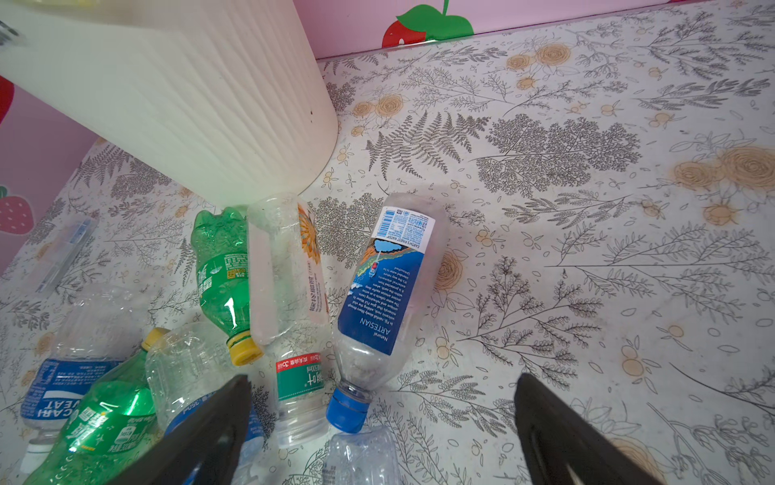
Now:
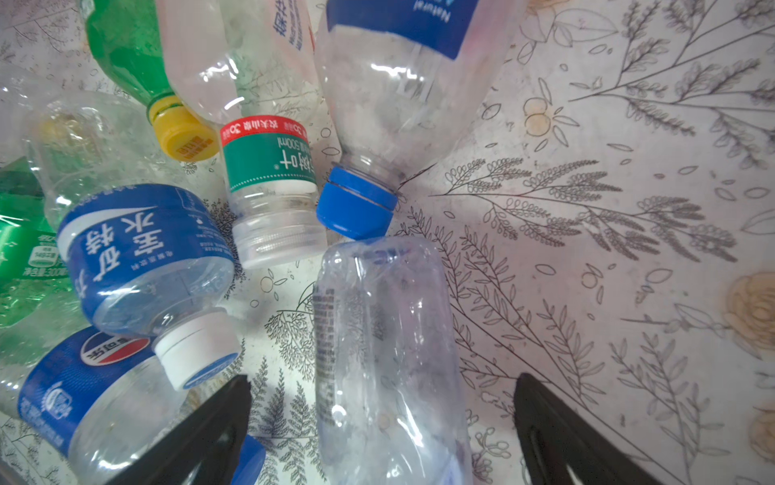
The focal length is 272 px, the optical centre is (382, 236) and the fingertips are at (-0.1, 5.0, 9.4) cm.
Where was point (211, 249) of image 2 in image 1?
[255, 432]
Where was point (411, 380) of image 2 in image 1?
out of view
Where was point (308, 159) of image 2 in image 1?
[321, 373]
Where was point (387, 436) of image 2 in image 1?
out of view
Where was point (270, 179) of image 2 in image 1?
[301, 393]
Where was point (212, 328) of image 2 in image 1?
out of view
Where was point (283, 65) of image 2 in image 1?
[311, 323]
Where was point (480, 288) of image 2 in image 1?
[419, 456]
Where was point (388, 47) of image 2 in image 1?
[362, 346]
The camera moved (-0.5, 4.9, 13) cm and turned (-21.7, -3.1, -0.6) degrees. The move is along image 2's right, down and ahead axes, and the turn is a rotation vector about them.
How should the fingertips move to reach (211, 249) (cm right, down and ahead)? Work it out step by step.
In image 1: (255, 432)
Lens distortion: small
Without the rotation = (255, 432) rotated by (21.7, 3.1, 0.6) degrees = (290, 301)
Shift in x = 290 - 211 = 79 px
Pixels from centre = 290 - 382 = -92 px
Depth = (focal length * move right - pixels from centre * move ahead) / shift = (272 * (-0.5) - (-92) * 13) / 79 = (-136 - (-1196)) / 79 = 1060 / 79 = 13.4 cm
Right of the camera = (x - centre x) * depth / focal length = (211 - 382) * 13.4 / 272 = -8.4 cm
Down from the camera = (y - centre y) * depth / focal length = (249 - 236) * 13.4 / 272 = 0.6 cm
Offset = (right, down, depth) - fingertips = (-8.4, 0.6, 13.4) - (-0.1, 5.0, 9.4) = (-8.3, -4.4, 4.0) cm
Is that point where the fingertips would close? no
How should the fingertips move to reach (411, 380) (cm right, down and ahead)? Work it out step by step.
In image 1: out of view, so can't triangulate
Depth by eye: about 9.0 cm
Right of the camera: about 1.0 cm
Down from the camera: about 4.5 cm
Offset = (right, down, depth) - fingertips = (1.0, 4.5, 9.0) - (-0.1, 5.0, 9.4) = (1.1, -0.5, -0.4) cm
Is that point where the fingertips would close? yes
